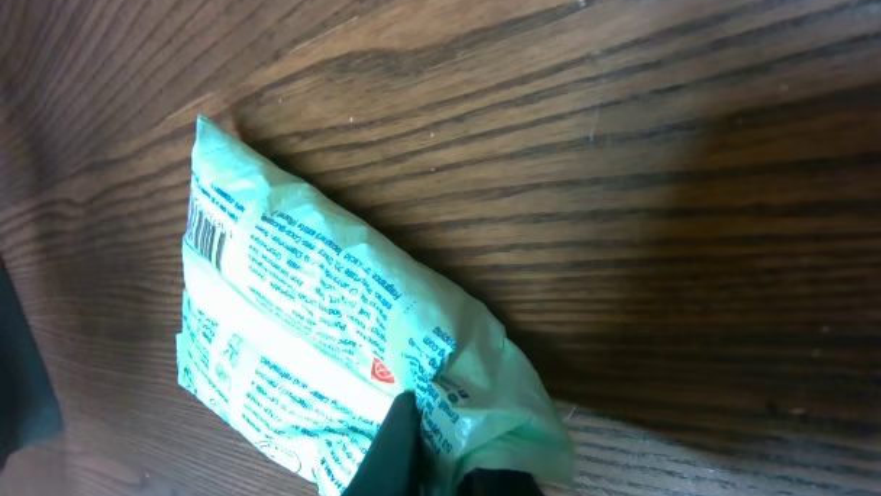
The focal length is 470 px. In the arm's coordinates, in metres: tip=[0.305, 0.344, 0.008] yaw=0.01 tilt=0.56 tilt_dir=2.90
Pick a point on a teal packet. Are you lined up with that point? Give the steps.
Teal packet: at (329, 325)
Going straight down, the gripper lands at: (500, 377)
Error right in the picture ~ -0.036 m
Error up in the picture ~ 0.011 m
Picture right, in the arm's axes = (cos(yaw), sin(yaw)) = (cos(0.01), sin(0.01)) = (1.000, 0.010)
Picture up, in the arm's axes = (-sin(yaw), cos(yaw)) = (-0.010, 1.000)
Move = error right * picture right + error up * picture up = -0.036 * (1.000, 0.010) + 0.011 * (-0.010, 1.000) = (-0.036, 0.011) m
Goal = tip + move = (0.305, 0.344) + (-0.036, 0.011) = (0.269, 0.355) m
Distance to move = sqrt((-0.036)**2 + 0.011**2) = 0.038 m
Lined up (within 0.02 m)? 0.038 >= 0.02, so no
